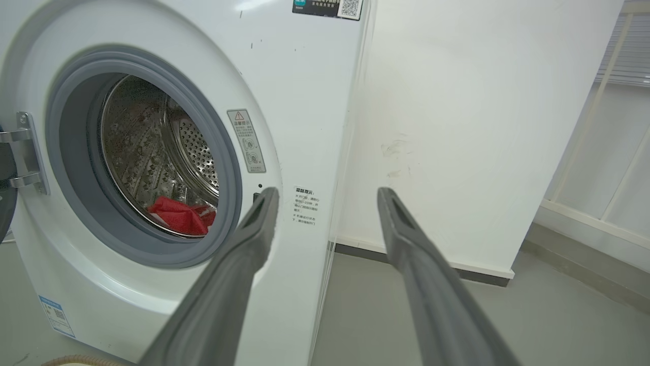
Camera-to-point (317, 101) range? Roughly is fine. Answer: approx. 266 mm
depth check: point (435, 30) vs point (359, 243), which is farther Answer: point (359, 243)
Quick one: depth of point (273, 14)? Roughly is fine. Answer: approx. 247 mm
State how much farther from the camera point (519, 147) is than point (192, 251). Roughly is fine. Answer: approx. 390 mm
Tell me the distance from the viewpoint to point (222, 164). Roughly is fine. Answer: approx. 328 mm
